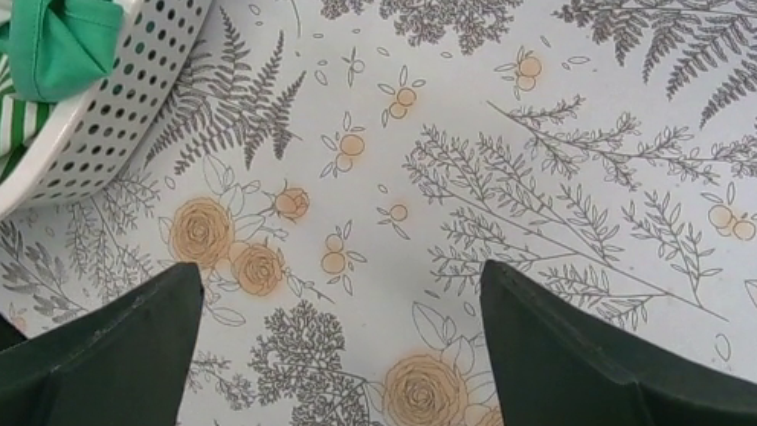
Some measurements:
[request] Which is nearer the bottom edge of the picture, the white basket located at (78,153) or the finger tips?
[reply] the finger tips
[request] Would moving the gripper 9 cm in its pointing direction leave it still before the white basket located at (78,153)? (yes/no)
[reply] yes
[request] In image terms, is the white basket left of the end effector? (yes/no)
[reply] yes
